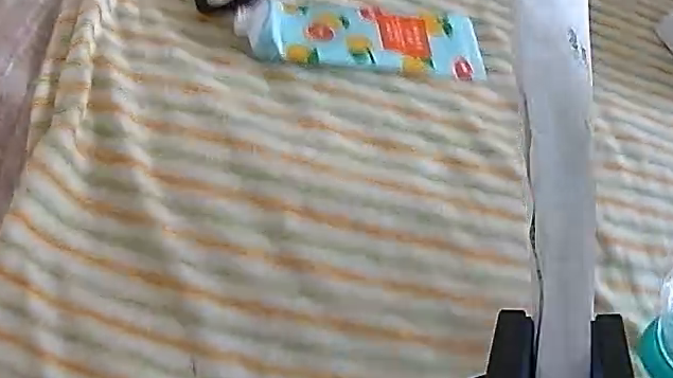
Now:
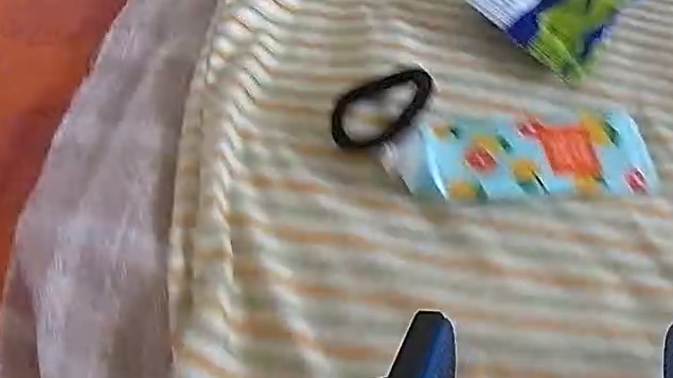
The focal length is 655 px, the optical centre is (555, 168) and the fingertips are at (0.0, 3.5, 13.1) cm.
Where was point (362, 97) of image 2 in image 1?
out of view
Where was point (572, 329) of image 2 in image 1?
[384, 186]
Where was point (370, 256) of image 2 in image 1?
[211, 102]
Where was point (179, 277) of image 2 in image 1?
[42, 104]
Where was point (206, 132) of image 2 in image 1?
out of view
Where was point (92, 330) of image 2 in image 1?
out of view
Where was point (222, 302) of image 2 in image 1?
[75, 126]
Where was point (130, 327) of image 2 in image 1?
out of view
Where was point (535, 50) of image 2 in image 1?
out of view
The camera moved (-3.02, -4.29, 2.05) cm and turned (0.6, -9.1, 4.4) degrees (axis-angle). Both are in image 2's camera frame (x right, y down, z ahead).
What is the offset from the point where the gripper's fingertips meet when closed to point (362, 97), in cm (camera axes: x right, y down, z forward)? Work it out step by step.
Same point in image 1: out of view, so can't triangulate
Depth ≈ 24.2 cm
Right of the camera ≈ -7.4 cm
Down from the camera ≈ -2.7 cm
From the fingertips = (right, down, depth) − fingertips = (-7.4, -2.7, 24.2) − (0.0, 3.5, 13.1) = (-7.4, -6.2, 11.1) cm
Between the fingers? no
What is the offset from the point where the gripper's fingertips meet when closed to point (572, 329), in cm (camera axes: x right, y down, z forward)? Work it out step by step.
Same point in image 1: (384, 186)
Lens distortion: small
Without the rotation = (384, 186) rotated by (-0.6, 9.1, -4.4) degrees = (493, 201)
Shift in y = 201 − 329 = -128 px
Pixels from centre = 201 − 168 = 33 px
Depth = (focal length × move down − pixels from centre × move ahead) / shift = (655 × (-4.29) − 33 × 2.05) / (-128) = (-2809.95 − 67.65) / (-128) = -2877.6 / (-128) = 22.5 cm
Right of the camera ≈ 0.6 cm
Down from the camera ≈ 5.7 cm
From the fingertips = (right, down, depth) − fingertips = (0.6, 5.7, 22.5) − (0.0, 3.5, 13.1) = (0.6, 2.2, 9.4) cm
Between the fingers? no
